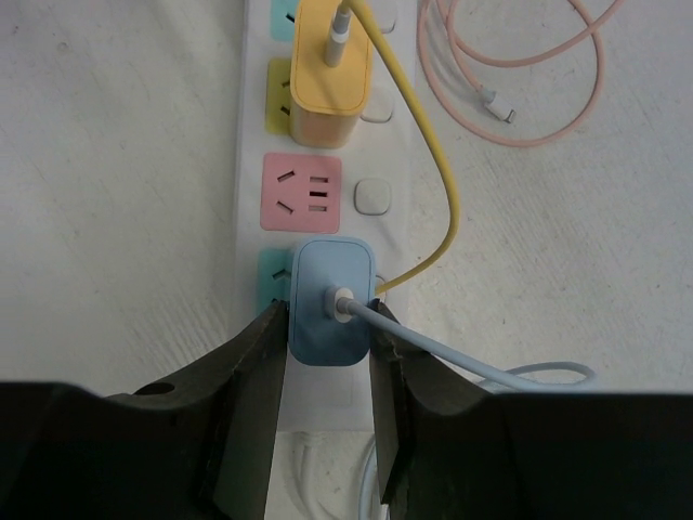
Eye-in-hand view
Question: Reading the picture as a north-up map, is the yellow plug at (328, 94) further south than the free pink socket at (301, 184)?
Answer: No.

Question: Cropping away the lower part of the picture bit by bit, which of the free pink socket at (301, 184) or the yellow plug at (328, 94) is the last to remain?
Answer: The yellow plug.

